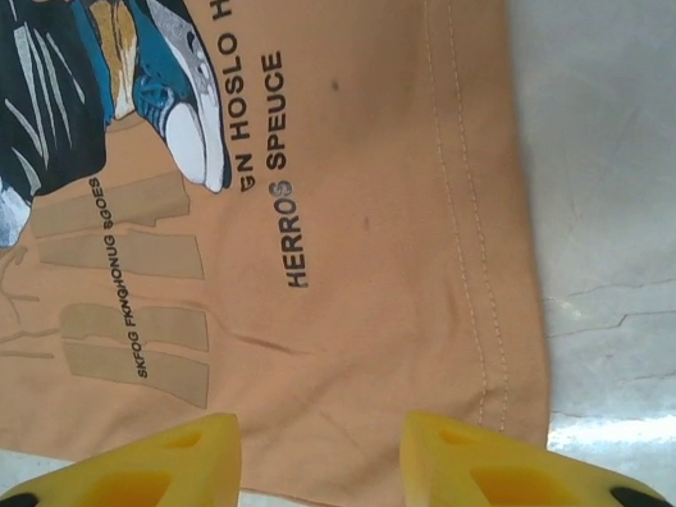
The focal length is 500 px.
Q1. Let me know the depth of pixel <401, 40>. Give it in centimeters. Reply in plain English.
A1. It's about 13.7 centimeters away.

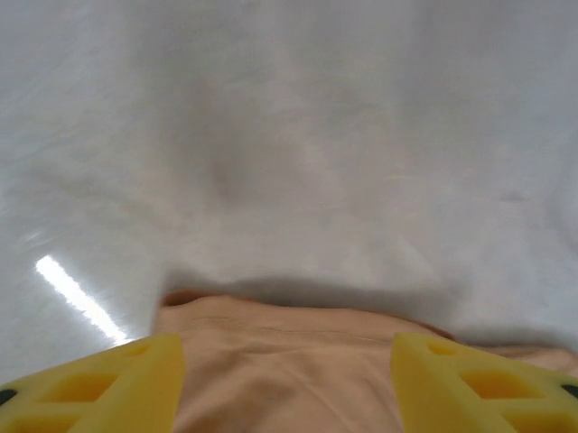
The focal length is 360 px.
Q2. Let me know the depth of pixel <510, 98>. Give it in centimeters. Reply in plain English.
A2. It's about 13.7 centimeters away.

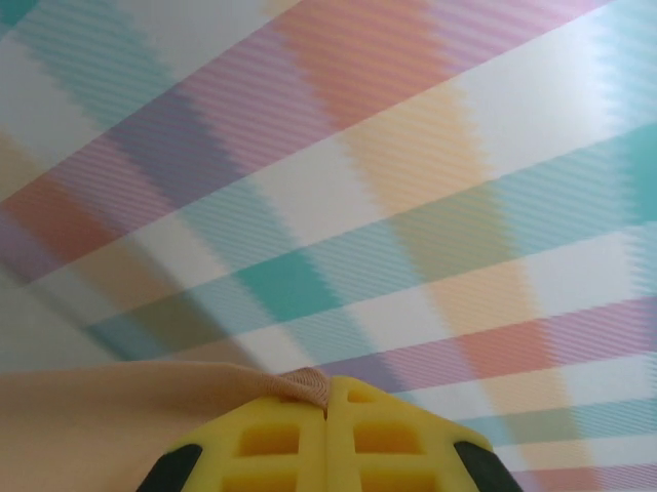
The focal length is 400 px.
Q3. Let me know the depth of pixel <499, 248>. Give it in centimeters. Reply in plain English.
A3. It's about 35.1 centimeters away.

